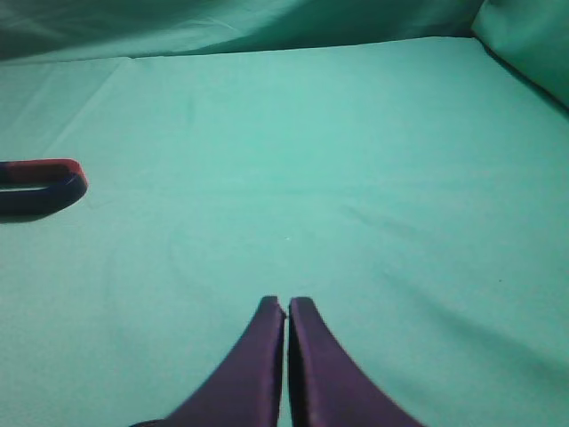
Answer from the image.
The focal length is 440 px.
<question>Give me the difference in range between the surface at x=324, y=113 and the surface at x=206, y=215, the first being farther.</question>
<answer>Around 10.9 centimetres.</answer>
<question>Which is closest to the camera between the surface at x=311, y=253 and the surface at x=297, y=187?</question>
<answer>The surface at x=311, y=253.</answer>
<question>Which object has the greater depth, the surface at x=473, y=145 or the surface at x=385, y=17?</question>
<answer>The surface at x=385, y=17.</answer>
